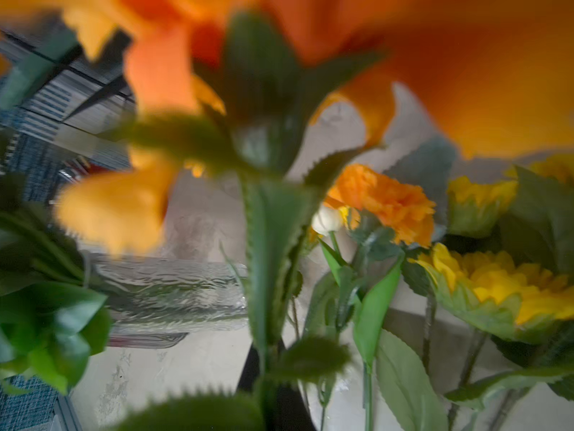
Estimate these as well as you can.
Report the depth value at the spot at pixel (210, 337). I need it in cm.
I'd say 36.2 cm.

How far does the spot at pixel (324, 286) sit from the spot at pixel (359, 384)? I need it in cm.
8.9 cm

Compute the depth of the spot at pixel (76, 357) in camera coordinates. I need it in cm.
About 15.8 cm from the camera.

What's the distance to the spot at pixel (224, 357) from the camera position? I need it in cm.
Around 33.8 cm.

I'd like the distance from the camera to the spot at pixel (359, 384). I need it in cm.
Estimated at 24.1 cm.

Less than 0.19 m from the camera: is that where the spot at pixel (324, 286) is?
no

